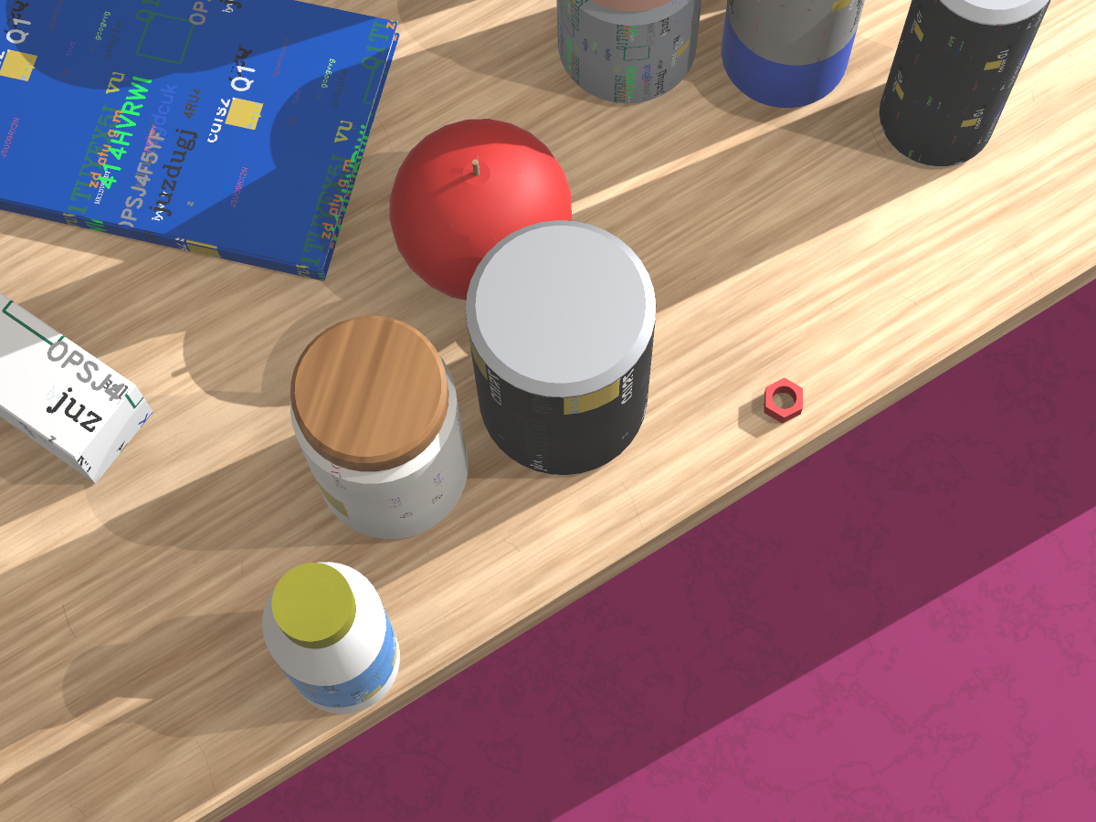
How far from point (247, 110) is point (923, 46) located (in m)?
0.307

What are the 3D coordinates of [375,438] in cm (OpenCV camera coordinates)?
(-6.5, 1.1, 72.4)

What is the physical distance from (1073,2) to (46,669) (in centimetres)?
56.0

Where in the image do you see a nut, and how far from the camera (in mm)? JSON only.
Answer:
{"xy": [786, 389], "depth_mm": 836}

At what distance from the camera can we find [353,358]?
73.5 centimetres

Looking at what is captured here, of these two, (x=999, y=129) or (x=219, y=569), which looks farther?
(x=999, y=129)

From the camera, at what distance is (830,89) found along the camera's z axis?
886 mm

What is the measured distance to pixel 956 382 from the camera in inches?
71.66

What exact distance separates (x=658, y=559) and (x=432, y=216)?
1005 millimetres

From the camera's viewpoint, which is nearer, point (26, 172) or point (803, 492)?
point (26, 172)

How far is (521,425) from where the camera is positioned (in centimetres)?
77.4

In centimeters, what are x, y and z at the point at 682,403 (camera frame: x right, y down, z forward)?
(5.9, -0.3, 84.0)

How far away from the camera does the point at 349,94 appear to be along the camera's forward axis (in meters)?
0.880

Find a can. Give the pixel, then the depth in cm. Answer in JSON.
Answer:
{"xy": [562, 345], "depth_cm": 73.2}

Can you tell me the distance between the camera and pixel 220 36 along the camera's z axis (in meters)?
0.891

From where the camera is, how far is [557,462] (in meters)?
0.809

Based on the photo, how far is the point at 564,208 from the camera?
816mm

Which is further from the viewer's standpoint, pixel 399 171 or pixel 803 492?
pixel 803 492

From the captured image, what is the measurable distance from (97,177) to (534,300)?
0.809ft
